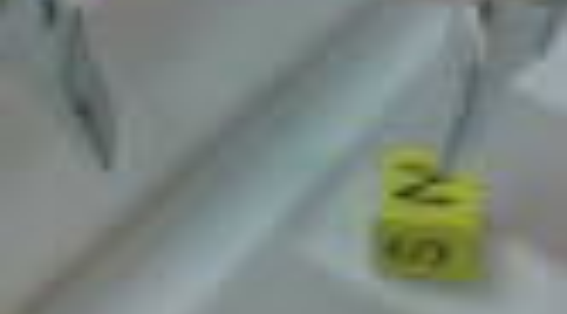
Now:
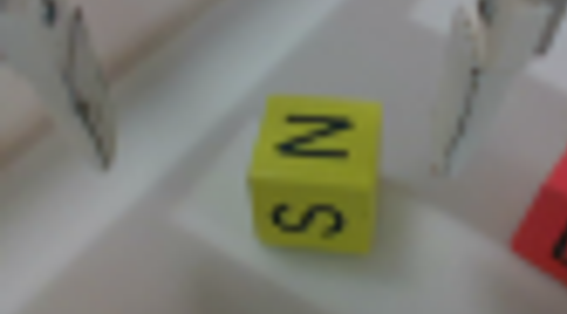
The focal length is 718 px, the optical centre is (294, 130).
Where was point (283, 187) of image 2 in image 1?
[401, 226]
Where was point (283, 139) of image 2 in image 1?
[400, 187]
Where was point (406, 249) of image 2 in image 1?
[495, 274]
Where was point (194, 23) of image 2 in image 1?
[303, 79]
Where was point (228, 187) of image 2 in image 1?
[345, 221]
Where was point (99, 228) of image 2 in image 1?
[244, 255]
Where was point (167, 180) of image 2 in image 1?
[294, 215]
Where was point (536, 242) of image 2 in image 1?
out of view
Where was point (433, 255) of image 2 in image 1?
[518, 280]
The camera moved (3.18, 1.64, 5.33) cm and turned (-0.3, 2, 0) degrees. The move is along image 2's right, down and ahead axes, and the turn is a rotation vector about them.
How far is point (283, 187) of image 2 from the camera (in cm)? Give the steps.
Match in image 1: (401, 226)
Lens distortion: small
Corrected for the turn = (401, 226) rotated by (0.3, -2, 0) degrees = (375, 222)
Disparity in x = 375 - 283 = 92 px
Pixels from centre = 375 - 294 = 81 px
Depth = (focal length · move right - pixels from centre · move ahead) / disparity = (718 · 3.18 - 81 · 5.33) / 92 = (2283.24 - 431.73) / 92 = 1851.51 / 92 = 20.1 cm
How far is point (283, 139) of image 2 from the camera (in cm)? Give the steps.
Match in image 1: (400, 187)
Lens distortion: small
Corrected for the turn = (400, 187) rotated by (0.3, -2, 0) degrees = (374, 183)
Disparity in x = 374 - 283 = 91 px
Pixels from centre = 374 - 294 = 80 px
Depth = (focal length · move right - pixels from centre · move ahead) / disparity = (718 · 3.18 - 80 · 5.33) / 91 = (2283.24 - 426.4) / 91 = 1856.84 / 91 = 20.4 cm
